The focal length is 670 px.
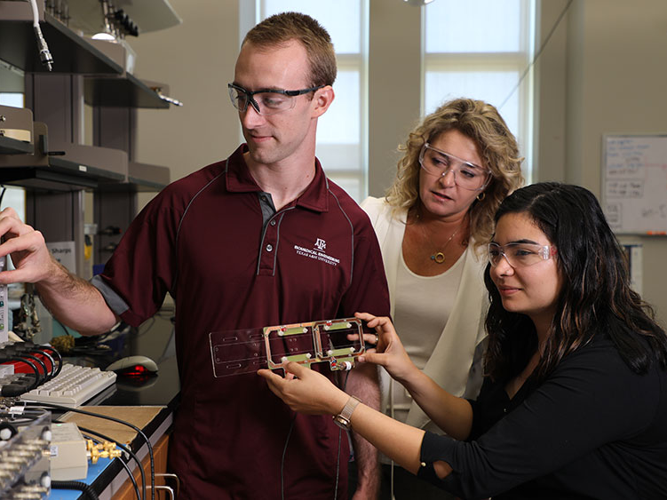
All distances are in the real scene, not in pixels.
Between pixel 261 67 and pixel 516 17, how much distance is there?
234 centimetres

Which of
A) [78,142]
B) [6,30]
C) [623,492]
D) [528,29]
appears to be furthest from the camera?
[528,29]

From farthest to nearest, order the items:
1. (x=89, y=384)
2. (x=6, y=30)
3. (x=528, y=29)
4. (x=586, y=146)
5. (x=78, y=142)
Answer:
(x=586, y=146) > (x=528, y=29) > (x=78, y=142) > (x=6, y=30) > (x=89, y=384)

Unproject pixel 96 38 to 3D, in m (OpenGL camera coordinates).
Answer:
(-0.90, 0.80, -2.49)

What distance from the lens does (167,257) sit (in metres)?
1.36

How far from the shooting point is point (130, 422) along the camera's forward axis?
1277 millimetres

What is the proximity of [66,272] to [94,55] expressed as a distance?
1.19 metres

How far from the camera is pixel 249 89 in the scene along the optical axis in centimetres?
126

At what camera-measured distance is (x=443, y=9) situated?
320 cm

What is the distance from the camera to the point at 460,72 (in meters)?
3.17

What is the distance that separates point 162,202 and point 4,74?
1.50 metres

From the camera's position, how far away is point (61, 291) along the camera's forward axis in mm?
1215

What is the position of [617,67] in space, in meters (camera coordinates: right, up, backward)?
(1.51, 0.98, -3.65)

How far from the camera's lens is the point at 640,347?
1223 mm

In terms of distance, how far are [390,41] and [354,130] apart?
2.16ft

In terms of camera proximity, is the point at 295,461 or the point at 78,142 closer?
the point at 295,461

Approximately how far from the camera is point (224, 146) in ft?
13.3

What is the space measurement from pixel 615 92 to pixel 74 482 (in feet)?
11.6

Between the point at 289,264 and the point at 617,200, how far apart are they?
3230 millimetres

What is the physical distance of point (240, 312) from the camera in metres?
1.31

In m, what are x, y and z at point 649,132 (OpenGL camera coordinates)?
(1.79, 0.67, -3.89)

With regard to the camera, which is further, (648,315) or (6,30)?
(6,30)
